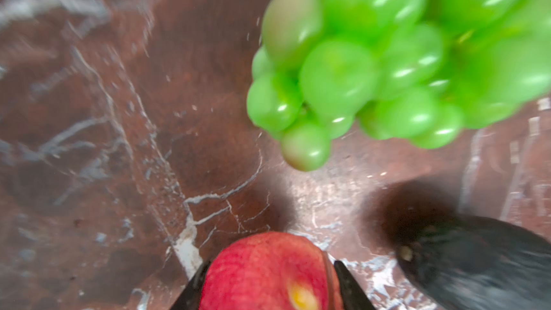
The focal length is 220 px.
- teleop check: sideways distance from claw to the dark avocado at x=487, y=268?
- 3.7 inches right
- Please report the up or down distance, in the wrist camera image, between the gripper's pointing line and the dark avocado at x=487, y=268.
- 0.1 inches up
